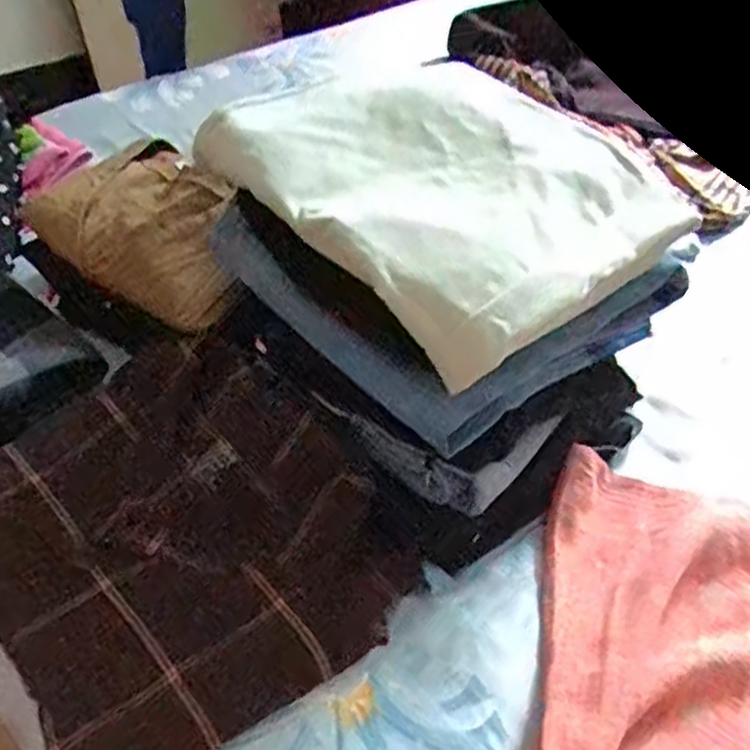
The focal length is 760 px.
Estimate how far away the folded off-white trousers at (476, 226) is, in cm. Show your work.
Endpoints: (193, 146), (698, 223)
Actual size ~ 34.9 cm
Size in pixels = sqrt((698 - 193)**2 + (223 - 146)**2) = 511 px
Depth = focal length * actual size / size in pixels = 760 * 34.9 / 511 = 51.9 cm
